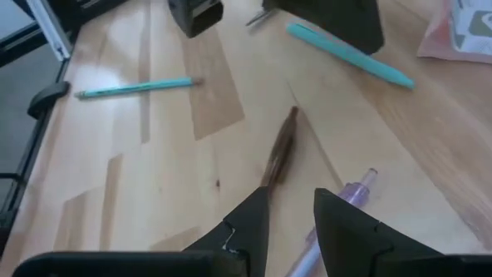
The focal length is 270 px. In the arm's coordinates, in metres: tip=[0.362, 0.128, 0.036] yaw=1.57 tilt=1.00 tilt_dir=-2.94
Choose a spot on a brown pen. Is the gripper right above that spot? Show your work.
Brown pen: at (282, 154)
Going straight down, the gripper lands at: (315, 237)
Gap right in the picture ~ -0.017 m
Gap up in the picture ~ 0.057 m
Picture right, in the arm's axes = (cos(yaw), sin(yaw)) = (cos(1.57), sin(1.57)) = (0.001, 1.000)
Picture up, in the arm's axes = (-sin(yaw), cos(yaw)) = (-1.000, 0.001)
Move = gap right * picture right + gap up * picture up = -0.017 * (0.001, 1.000) + 0.057 * (-1.000, 0.001) = (-0.057, -0.017) m
New position = tip + move = (0.362, 0.128) + (-0.057, -0.017) = (0.305, 0.111) m
Distance to move = sqrt((-0.057)**2 + (-0.017)**2) = 0.059 m
Lined up (within 0.02 m)? 0.059 >= 0.02, so no
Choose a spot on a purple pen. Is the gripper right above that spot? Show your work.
Purple pen: at (357, 187)
Going straight down, the gripper lands at: (315, 237)
Gap right in the picture ~ 0.027 m
Gap up in the picture ~ 0.026 m
Picture right, in the arm's axes = (cos(yaw), sin(yaw)) = (cos(1.57), sin(1.57)) = (0.001, 1.000)
Picture up, in the arm's axes = (-sin(yaw), cos(yaw)) = (-1.000, 0.001)
Move = gap right * picture right + gap up * picture up = 0.027 * (0.001, 1.000) + 0.026 * (-1.000, 0.001) = (-0.026, 0.027) m
New position = tip + move = (0.362, 0.128) + (-0.026, 0.027) = (0.336, 0.155) m
Distance to move = sqrt((-0.026)**2 + 0.027**2) = 0.037 m
Lined up (within 0.02 m)? 0.037 >= 0.02, so no
